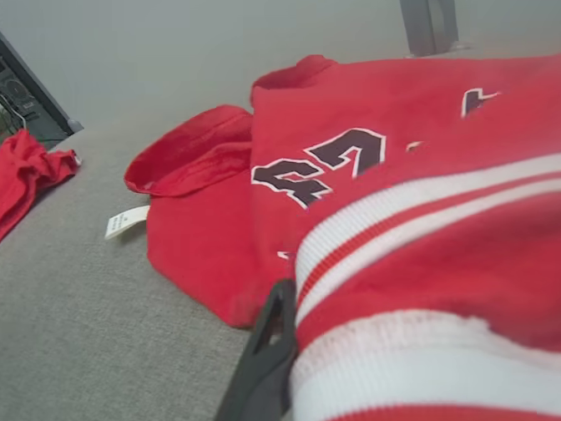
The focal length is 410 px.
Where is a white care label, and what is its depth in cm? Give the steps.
Position in the image: (134, 215)
Opposite edges: (106, 231), (148, 207)
Size in the image = √((148 − 106)² + (231 − 207)²) = 48 px
True size ≈ 3.2 cm
Distance from the camera = focal length × true size / size in the image = 410 × 3.2 / 48 = 27.3 cm
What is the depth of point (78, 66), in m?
0.951
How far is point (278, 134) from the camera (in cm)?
25.5
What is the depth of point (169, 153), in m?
0.287
